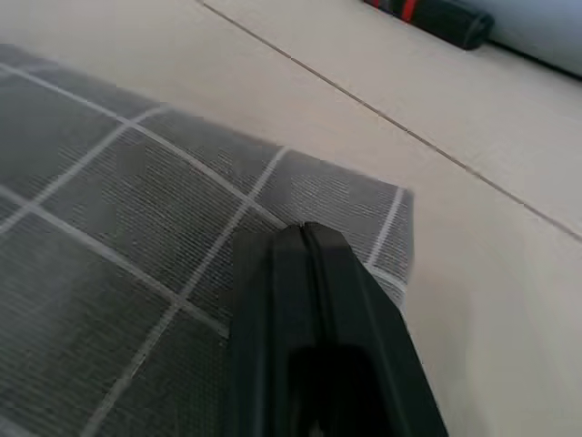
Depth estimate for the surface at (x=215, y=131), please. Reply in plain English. Along the camera's viewing axis, the surface at (x=215, y=131) is 0.112 meters out.
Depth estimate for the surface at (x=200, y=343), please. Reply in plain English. Along the camera's viewing axis, the surface at (x=200, y=343) is 0.075 meters out.
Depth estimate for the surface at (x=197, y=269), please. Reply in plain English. Along the camera's viewing axis, the surface at (x=197, y=269) is 0.085 meters out.
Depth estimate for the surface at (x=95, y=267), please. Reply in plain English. Along the camera's viewing axis, the surface at (x=95, y=267) is 0.079 meters out.
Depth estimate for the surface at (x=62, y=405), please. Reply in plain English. Along the camera's viewing axis, the surface at (x=62, y=405) is 0.063 meters out.
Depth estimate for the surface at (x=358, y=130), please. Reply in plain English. Along the camera's viewing axis, the surface at (x=358, y=130) is 0.181 meters out.
